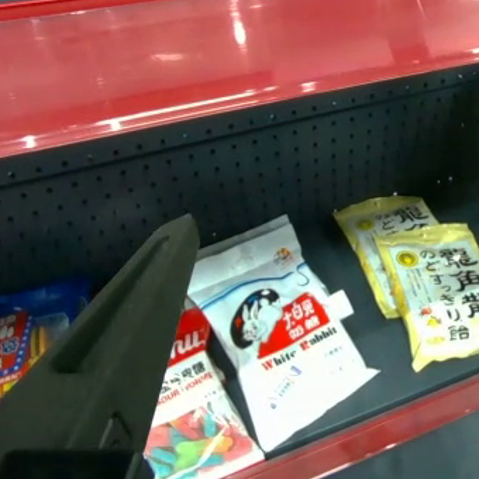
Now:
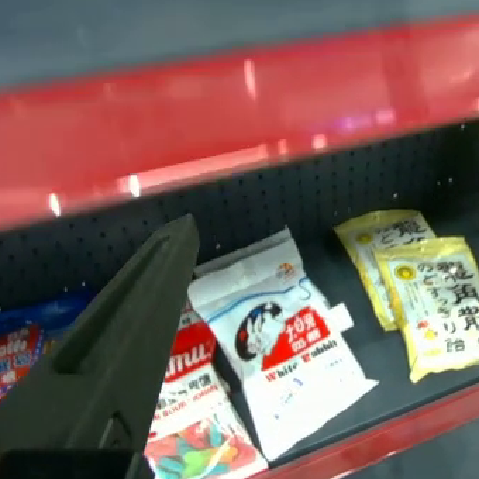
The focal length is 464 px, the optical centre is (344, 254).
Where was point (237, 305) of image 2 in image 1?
[233, 291]
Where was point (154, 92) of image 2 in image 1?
[128, 20]
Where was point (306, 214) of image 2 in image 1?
[304, 199]
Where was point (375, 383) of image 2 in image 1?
[376, 372]
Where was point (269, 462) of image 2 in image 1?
[266, 453]
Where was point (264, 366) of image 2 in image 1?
[260, 354]
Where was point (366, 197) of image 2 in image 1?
[367, 182]
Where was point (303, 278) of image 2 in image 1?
[301, 264]
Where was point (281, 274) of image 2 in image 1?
[278, 259]
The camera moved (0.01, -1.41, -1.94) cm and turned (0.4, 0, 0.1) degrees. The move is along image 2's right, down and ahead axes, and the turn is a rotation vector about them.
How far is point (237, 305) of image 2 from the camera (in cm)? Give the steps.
Same point in image 1: (233, 291)
Lens distortion: small
With the camera's turn undone = (233, 291) rotated by (-0.4, 0, -0.1) degrees = (233, 294)
Shift in y = 294 - 305 = -11 px
Pixels from centre = 294 - 254 = 40 px
Depth = (focal length * move down - pixels from centre * move ahead) / shift = (464 * (-1.41) - 40 * (-1.94)) / (-11) = (-654.24 - (-77.6)) / (-11) = -576.64 / (-11) = 52.4 cm
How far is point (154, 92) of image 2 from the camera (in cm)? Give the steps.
Same point in image 1: (128, 20)
Lens distortion: small
With the camera's turn undone = (128, 20) rotated by (-0.4, 0, -0.1) degrees = (128, 24)
Shift in y = 24 - 92 = -68 px
Pixels from centre = 24 - 254 = -230 px
Depth = (focal length * move down - pixels from centre * move ahead) / shift = (464 * (-1.41) - (-230) * (-1.94)) / (-68) = (-654.24 - 446.2) / (-68) = -1100.44 / (-68) = 16.2 cm
